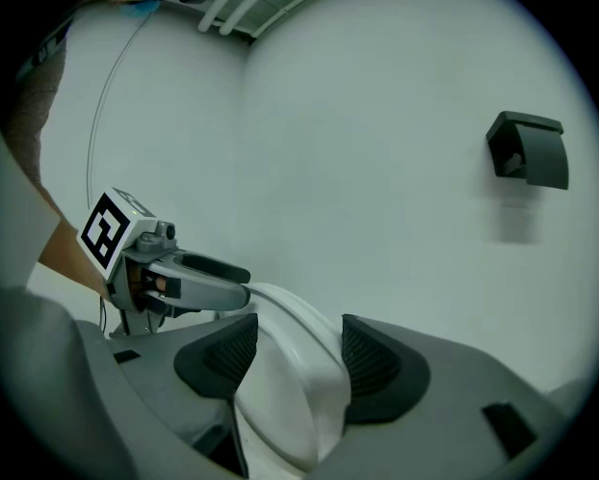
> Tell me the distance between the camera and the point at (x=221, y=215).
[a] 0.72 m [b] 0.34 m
[a]
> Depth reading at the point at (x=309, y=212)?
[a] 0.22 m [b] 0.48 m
[b]
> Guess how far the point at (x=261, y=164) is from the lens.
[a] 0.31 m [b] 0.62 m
[b]
